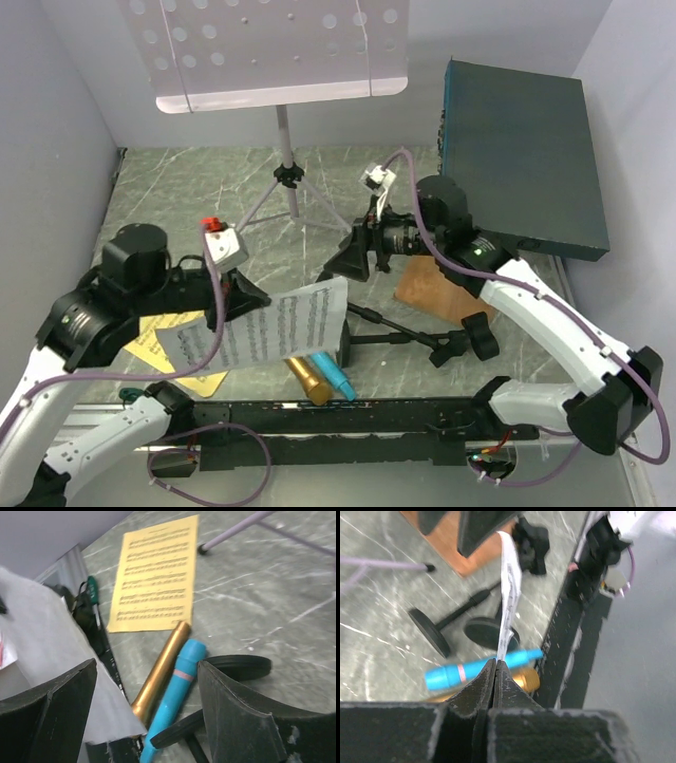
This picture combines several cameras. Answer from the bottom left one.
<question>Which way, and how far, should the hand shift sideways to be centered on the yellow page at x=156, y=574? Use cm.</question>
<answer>0.9 cm to the right</answer>
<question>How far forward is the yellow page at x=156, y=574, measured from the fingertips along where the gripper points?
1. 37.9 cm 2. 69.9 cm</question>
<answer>1</answer>
